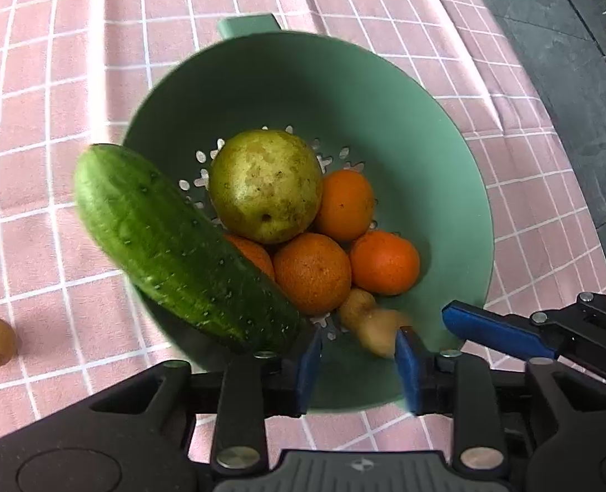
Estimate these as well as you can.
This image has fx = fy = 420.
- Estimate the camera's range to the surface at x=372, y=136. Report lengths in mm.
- about 260 mm
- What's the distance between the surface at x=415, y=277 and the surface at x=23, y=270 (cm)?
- about 23.2 cm
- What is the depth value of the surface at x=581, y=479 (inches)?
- about 1.8 in
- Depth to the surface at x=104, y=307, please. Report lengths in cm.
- about 21.2 cm
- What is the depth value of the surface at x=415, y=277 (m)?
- about 0.236 m
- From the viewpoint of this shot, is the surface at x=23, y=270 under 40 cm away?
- yep
